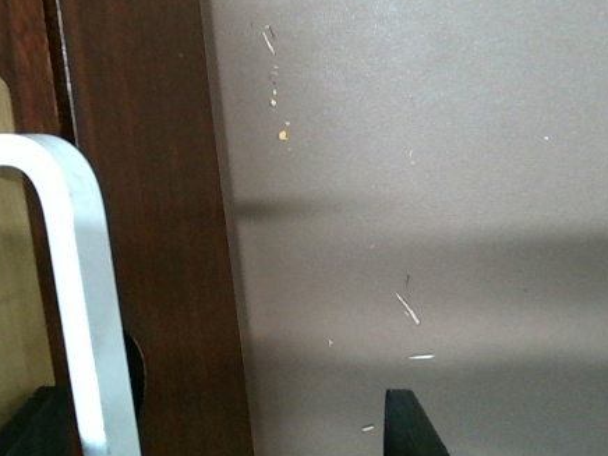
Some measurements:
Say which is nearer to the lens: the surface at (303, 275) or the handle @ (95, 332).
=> The handle @ (95, 332) sits closer.
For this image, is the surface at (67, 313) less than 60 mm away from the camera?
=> No
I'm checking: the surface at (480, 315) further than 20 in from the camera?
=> No
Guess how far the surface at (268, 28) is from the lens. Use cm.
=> 25.5 cm from the camera.
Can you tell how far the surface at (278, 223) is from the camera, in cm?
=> Roughly 27.2 cm.
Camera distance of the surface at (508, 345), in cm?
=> Estimated at 25.1 cm.
